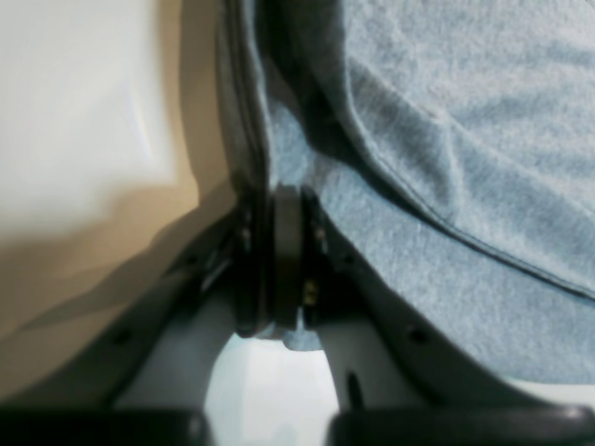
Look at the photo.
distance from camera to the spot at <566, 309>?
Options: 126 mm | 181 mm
181 mm
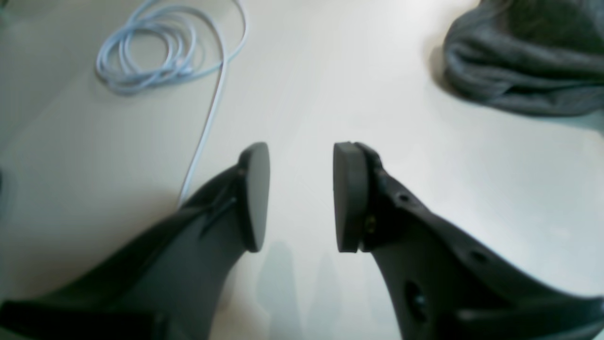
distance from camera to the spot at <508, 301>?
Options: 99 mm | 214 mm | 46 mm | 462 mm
46 mm
